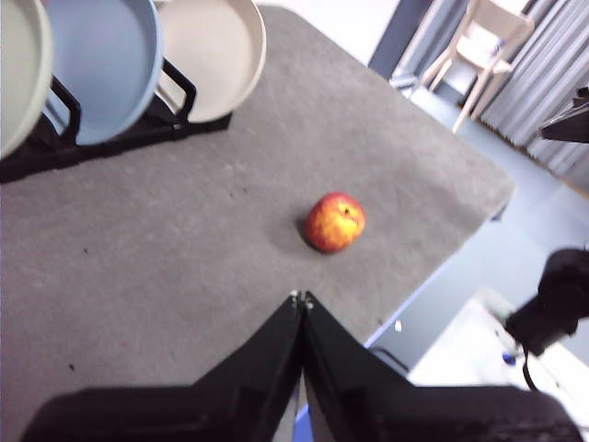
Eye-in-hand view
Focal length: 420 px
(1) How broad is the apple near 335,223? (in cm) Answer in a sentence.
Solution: The true width of the apple near 335,223 is 8.1 cm.
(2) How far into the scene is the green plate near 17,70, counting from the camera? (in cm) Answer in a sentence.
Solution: The z-distance from the camera to the green plate near 17,70 is 40.4 cm.
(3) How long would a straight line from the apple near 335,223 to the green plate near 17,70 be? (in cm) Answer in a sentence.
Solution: Between the apple near 335,223 and the green plate near 17,70, the distance is 36.4 cm.
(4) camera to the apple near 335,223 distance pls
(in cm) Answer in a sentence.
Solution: The distance from the camera to the apple near 335,223 is 51.1 cm.
